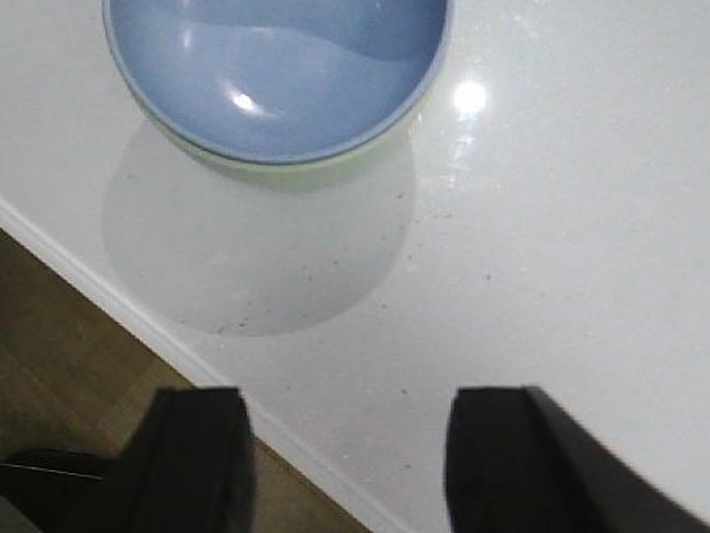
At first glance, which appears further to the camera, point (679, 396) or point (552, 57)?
point (552, 57)

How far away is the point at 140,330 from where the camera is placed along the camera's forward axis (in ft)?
1.075

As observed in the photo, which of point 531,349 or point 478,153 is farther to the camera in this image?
point 478,153

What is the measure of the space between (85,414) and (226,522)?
990 mm

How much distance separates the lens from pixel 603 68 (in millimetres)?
373

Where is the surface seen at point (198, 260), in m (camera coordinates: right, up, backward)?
(-0.069, 0.003, -0.338)

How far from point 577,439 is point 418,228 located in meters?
0.252

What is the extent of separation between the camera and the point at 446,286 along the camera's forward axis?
0.334 meters

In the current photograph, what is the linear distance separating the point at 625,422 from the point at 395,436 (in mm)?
92

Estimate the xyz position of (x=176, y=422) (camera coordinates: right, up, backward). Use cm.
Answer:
(-2.3, -2.0, -9.8)

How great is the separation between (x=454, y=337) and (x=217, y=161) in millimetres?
122

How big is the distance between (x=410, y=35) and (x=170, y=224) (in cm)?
13.4

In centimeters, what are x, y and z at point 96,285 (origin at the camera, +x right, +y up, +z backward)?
(-11.3, -0.8, -33.6)

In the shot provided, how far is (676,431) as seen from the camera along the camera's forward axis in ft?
1.032

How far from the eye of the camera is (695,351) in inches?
12.82

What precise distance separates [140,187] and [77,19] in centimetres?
10.2

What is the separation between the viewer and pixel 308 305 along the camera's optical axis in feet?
1.087

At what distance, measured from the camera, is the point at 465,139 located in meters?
0.360

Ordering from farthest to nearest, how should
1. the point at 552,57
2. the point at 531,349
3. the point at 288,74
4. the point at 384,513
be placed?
the point at 552,57, the point at 288,74, the point at 531,349, the point at 384,513

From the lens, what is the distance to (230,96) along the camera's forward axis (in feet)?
1.142

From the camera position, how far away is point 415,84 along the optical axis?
0.308 meters

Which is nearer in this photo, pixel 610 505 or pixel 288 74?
pixel 610 505

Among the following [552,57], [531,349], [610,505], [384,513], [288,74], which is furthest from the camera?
[552,57]
